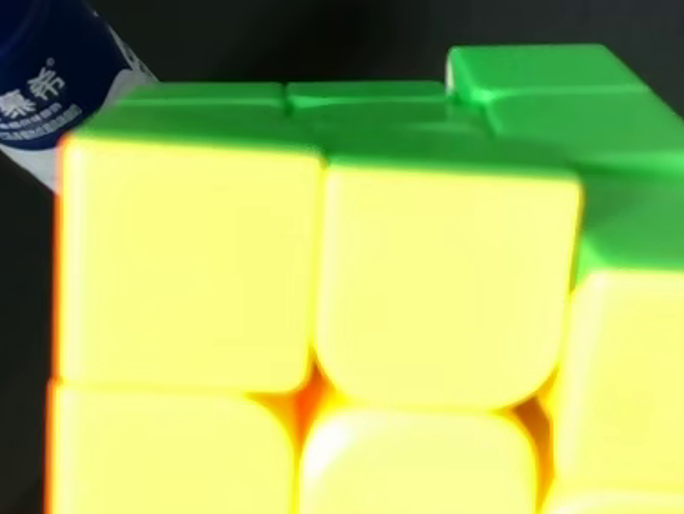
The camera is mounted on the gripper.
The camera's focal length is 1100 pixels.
Prompt: Estimate how far from the lens the puzzle cube at (x=420, y=420) is. Give it in centimetres.
Response: ~8.5 centimeters.

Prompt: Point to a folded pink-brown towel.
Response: No folded pink-brown towel in view.

